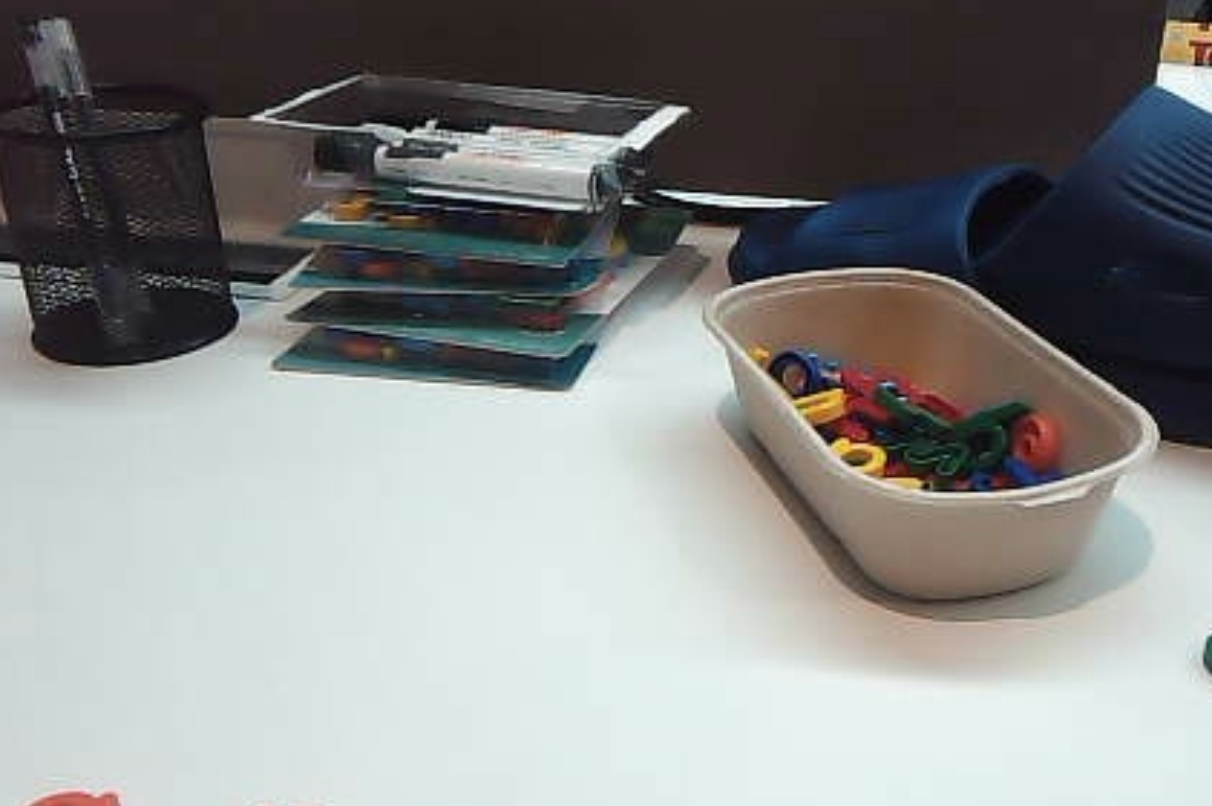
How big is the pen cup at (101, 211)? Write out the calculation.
Actual span ≈ 10.9 cm
Edge pixels: (87, 111), (123, 365)
Span in pixels = sqrt((123 - 87)^2 + (365 - 111)^2) = 257 px
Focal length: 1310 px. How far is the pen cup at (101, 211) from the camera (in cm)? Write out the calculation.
Depth = focal length * actual span / span in pixels = 1310 * 10.9 / 257 = 55.6 cm
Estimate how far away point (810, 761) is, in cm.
34.8
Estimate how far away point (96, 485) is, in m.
0.465
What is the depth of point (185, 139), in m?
0.545
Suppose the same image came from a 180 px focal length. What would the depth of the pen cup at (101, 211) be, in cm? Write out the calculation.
Depth = focal length * actual span / span in pixels = 180 * 10.9 / 257 = 7.6 cm
